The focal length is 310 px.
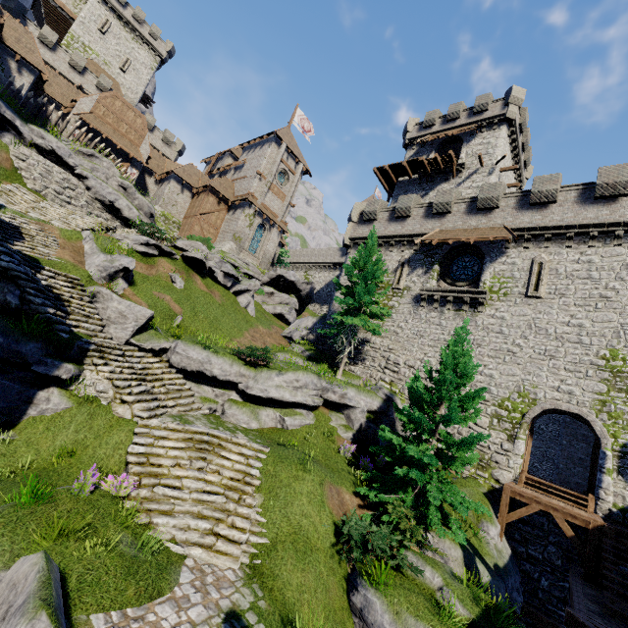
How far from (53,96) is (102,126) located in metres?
4.73

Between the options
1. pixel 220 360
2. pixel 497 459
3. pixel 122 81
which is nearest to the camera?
pixel 220 360

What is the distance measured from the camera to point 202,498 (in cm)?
856

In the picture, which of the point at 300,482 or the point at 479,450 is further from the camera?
the point at 479,450

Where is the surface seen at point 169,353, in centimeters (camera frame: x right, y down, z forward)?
(-650, 178, 1410)

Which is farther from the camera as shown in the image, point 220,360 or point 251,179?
point 251,179

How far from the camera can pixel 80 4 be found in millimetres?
44094

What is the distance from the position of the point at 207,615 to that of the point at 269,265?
34.3 meters

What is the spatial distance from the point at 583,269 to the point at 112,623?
22.7 metres

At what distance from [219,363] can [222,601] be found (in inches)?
345

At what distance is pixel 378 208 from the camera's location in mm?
26234

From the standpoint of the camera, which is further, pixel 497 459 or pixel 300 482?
pixel 497 459

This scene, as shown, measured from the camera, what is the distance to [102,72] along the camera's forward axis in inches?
1743

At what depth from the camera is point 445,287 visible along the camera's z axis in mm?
21547

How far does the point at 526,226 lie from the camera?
19.2 m

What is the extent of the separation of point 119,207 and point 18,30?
1728 centimetres

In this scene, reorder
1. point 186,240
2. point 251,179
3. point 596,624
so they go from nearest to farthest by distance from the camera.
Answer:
point 596,624
point 186,240
point 251,179

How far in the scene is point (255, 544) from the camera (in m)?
8.17

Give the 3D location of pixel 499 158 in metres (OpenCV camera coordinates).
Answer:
(17.03, -14.25, 28.77)

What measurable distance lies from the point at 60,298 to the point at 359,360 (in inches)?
669

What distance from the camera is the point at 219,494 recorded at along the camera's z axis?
8.92m

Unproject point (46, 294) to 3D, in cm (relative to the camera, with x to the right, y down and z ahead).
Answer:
(-951, -68, 1116)

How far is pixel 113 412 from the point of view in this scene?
9.95m
